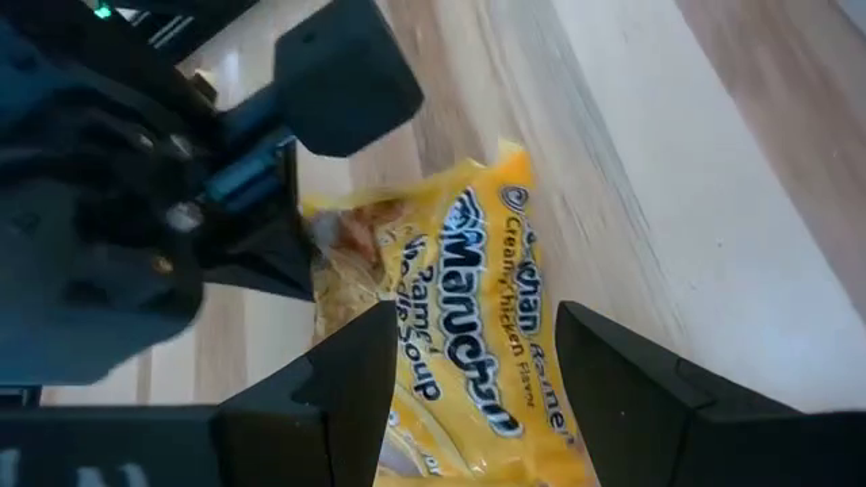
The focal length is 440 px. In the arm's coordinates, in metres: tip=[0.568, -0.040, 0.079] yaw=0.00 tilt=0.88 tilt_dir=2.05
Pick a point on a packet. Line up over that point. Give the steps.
Packet: pixel (453, 337)
Spot straight below the gripper: (559, 357)
Offset right in the picture ≈ -0.030 m
Offset up in the picture ≈ 0.005 m
Picture right, in the arm's axes = (cos(yaw), sin(yaw)) = (cos(0.00), sin(0.00)) = (1.000, 0.000)
Picture up, in the arm's axes = (-sin(yaw), cos(yaw)) = (0.000, 1.000)
Move = offset right × picture right + offset up × picture up = -0.030 × (1.000, 0.000) + 0.005 × (0.000, 1.000) = (-0.030, 0.005) m
Goal = tip + move = (0.568, -0.040) + (-0.030, 0.005) = (0.538, -0.035) m
Length of the move = √((-0.030)² + 0.005²) = 0.030 m
Lined up before the move (within 0.02 m)? 0.030 ≥ 0.02, so no
